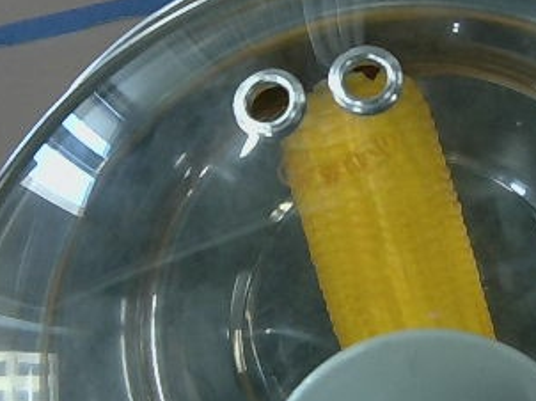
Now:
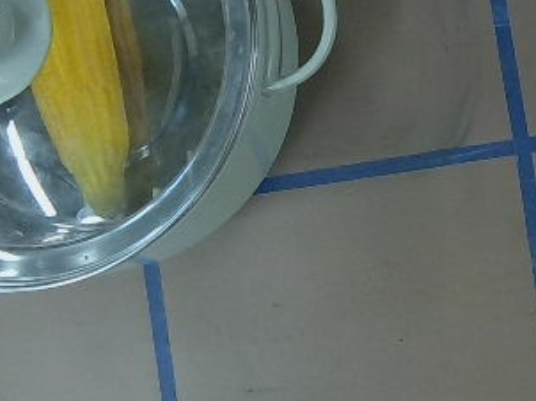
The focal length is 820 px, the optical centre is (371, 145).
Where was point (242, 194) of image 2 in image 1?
out of view
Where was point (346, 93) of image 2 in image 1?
out of view
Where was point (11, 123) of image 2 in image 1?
out of view
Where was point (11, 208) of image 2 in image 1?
out of view
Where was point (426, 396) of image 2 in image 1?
out of view
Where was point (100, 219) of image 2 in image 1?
out of view
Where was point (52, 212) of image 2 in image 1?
out of view
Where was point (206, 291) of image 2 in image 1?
out of view
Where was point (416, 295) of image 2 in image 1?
out of view
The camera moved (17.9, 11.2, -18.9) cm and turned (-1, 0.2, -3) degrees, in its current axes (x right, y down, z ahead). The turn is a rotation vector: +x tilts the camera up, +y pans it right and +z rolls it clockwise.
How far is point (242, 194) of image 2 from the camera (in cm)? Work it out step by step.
In image 1: out of view, so can't triangulate
Depth by eye ≈ 47.1 cm
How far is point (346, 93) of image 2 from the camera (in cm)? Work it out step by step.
In image 1: out of view, so can't triangulate
Depth by eye ≈ 51.9 cm
